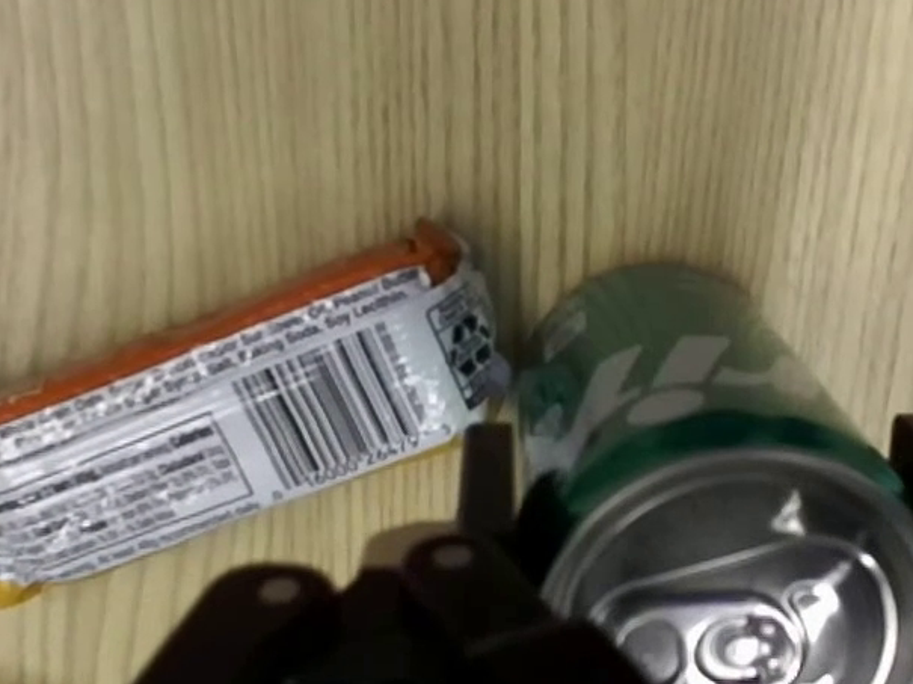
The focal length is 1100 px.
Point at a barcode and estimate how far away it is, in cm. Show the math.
Position in the image: (335, 405)
Opposite edges: (262, 440), (411, 378)
Apparent size = √((411 - 262)² + (440 - 378)²) = 161 px
Physical size ≈ 3.1 cm
Distance = focal length · physical size / apparent size = 1100 · 3.1 / 161 = 21.2 cm
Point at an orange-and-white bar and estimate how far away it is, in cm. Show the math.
Position in the image: (107, 483)
Opposite edges: (178, 326), (247, 513)
Apparent size = √((247 - 178)² + (513 - 326)²) = 199 px
Physical size ≈ 3.9 cm
Distance = focal length · physical size / apparent size = 1100 · 3.9 / 199 = 21.6 cm
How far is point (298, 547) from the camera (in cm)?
24.8
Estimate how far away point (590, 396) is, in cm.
17.3
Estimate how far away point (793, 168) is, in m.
0.23
